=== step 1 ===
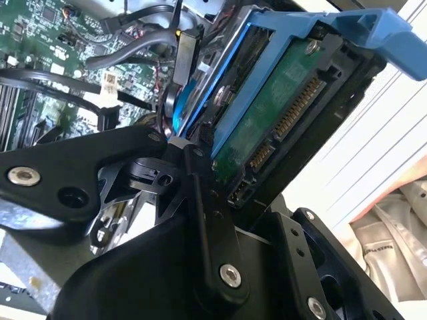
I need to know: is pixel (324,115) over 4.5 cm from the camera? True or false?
true
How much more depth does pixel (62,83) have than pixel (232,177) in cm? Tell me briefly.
Roughly 8.5 cm.
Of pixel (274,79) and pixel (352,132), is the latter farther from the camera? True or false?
true
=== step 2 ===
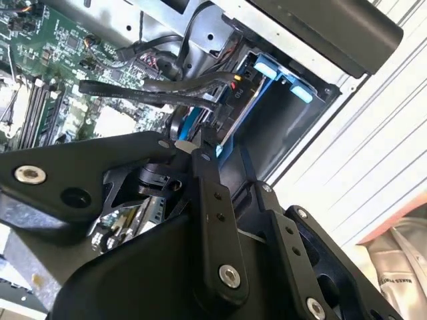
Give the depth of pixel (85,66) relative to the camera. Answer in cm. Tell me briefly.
It's about 31.9 cm away.
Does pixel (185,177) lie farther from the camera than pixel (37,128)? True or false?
false
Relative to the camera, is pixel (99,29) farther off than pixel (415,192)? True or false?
false
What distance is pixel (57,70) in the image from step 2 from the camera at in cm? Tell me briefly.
Roughly 32.4 cm from the viewpoint.
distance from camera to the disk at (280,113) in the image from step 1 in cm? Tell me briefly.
The camera is 10.0 cm from the disk at (280,113) in the image from step 1.
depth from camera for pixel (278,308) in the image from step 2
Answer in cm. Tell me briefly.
It's 6.8 cm away.
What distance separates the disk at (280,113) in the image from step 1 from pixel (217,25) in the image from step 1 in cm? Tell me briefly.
~15.8 cm
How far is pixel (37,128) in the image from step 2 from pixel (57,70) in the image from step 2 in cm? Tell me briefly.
Roughly 7.6 cm.
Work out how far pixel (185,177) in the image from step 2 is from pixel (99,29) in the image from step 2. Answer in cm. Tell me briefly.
That's roughly 28.6 cm.
